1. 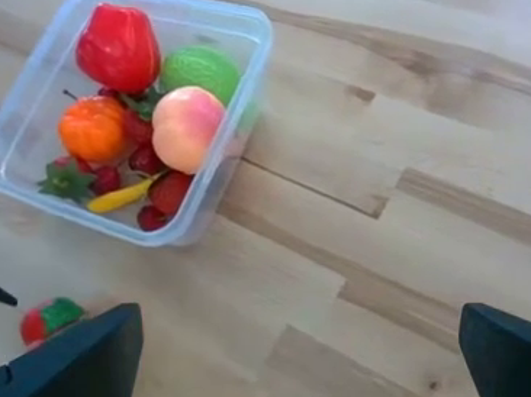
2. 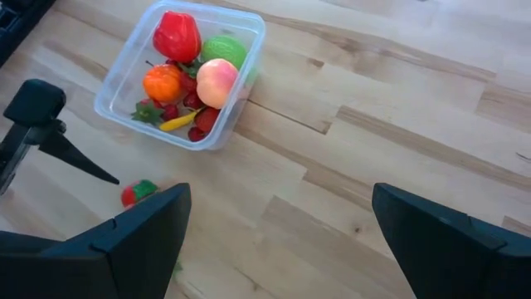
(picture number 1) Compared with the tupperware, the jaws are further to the right in the image.
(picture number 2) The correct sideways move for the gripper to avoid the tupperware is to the right.
